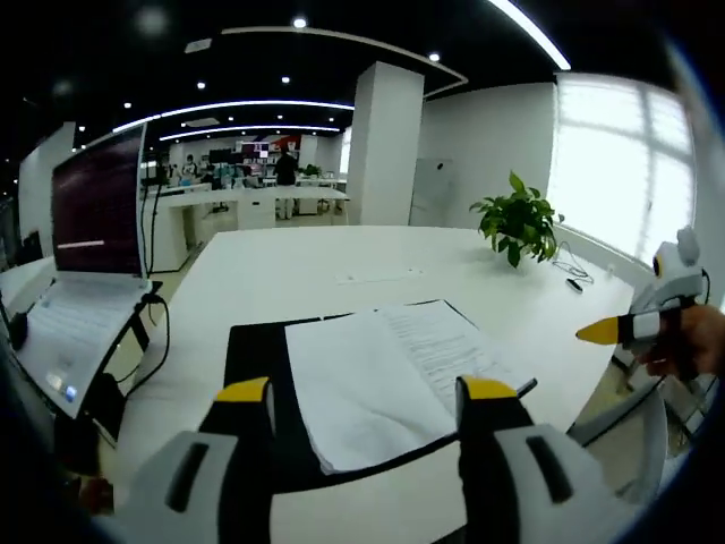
Could you estimate how far pixel (397, 406) is from the camera? Answer: 28.2 centimetres.
Quick sanity check: pixel (263, 215) more than 500 centimetres out from the camera? Answer: No.
Is pixel (471, 364) out past 80 centimetres from the camera? Answer: No.
What is the distance between the camera and pixel (189, 313)? Answer: 41.6 centimetres.
distance from pixel (397, 406) to pixel (303, 162)? Answer: 734.9 centimetres.
Let me know the depth of pixel (303, 162). Answer: 647.9 centimetres.
